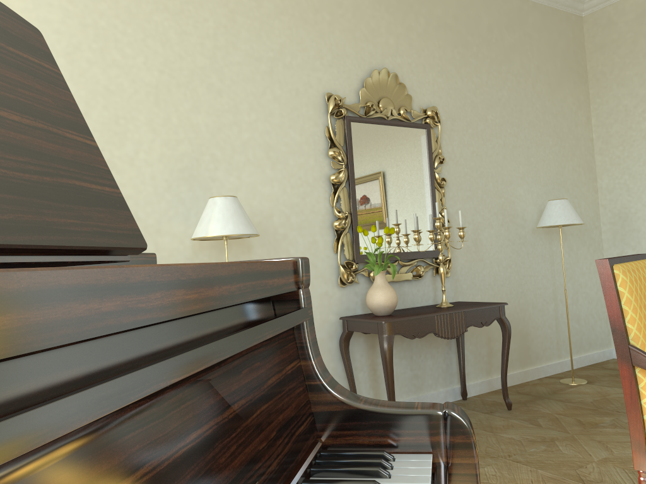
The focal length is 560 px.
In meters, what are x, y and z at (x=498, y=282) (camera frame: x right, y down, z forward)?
(1.50, 0.35, 4.77)

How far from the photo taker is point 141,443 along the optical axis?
1.41ft

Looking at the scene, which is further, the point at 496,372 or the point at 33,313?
the point at 496,372

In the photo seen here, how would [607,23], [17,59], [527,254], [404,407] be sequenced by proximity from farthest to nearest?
[607,23]
[527,254]
[404,407]
[17,59]

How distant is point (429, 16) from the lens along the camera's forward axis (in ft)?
14.9

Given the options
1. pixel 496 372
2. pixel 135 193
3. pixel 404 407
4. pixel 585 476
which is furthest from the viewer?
pixel 496 372

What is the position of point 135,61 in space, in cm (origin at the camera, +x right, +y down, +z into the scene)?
(-108, -104, 323)

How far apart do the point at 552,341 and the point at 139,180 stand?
153 inches

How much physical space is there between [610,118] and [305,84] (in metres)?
3.42

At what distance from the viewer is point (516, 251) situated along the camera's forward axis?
16.2ft

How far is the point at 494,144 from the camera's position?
4.87 metres

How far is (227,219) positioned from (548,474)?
2.11 metres

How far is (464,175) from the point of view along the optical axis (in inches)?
183

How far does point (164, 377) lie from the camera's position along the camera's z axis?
426 mm

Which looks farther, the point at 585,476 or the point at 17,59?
the point at 585,476

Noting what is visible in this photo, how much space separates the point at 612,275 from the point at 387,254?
2.07 metres

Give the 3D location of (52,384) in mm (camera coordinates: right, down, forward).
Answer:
(-189, 99, 390)

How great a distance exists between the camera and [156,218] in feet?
10.6

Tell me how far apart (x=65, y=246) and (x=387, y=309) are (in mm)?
3302

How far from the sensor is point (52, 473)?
34cm

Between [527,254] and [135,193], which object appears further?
[527,254]

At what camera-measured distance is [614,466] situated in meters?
2.88

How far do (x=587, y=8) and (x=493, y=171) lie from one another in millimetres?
2270
